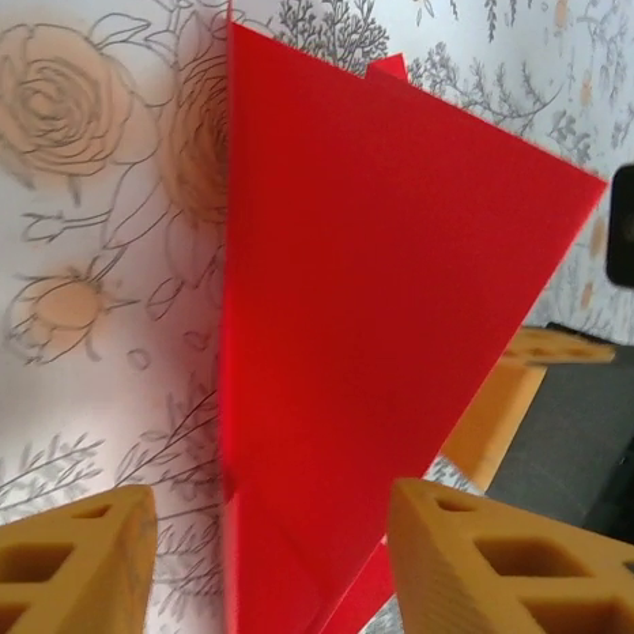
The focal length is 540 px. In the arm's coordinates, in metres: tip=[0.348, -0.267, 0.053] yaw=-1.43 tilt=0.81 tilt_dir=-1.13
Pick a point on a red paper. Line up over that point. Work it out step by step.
Red paper: pixel (397, 229)
Where the gripper would land: (140, 432)
Error right in the picture ≈ 0.026 m
Error up in the picture ≈ 0.046 m
Picture right, in the arm's axes = (cos(yaw), sin(yaw)) = (cos(-1.43), sin(-1.43)) = (0.140, -0.990)
Picture up, in the arm's axes = (-sin(yaw), cos(yaw)) = (0.990, 0.140)
Move = error right × picture right + error up × picture up = 0.026 × (0.140, -0.990) + 0.046 × (0.990, 0.140) = (0.049, -0.019) m
Target = tip + move = (0.348, -0.267) + (0.049, -0.019) = (0.397, -0.286) m
Distance to move = √(0.049² + (-0.019)²) = 0.053 m
Lined up to begin with (within 0.02 m)? 0.053 ≥ 0.02, so no
